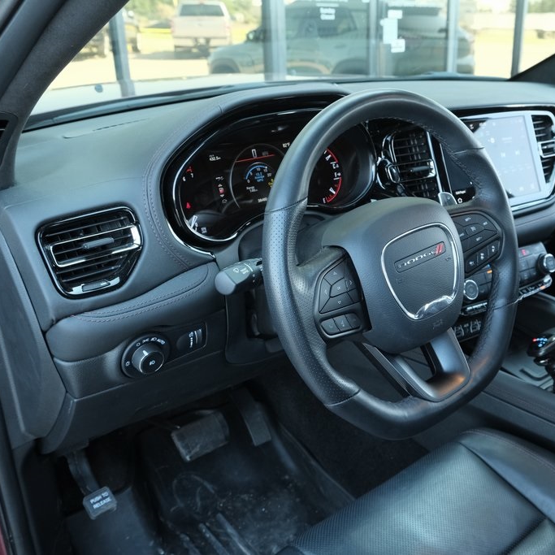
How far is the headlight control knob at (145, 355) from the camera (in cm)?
72.9
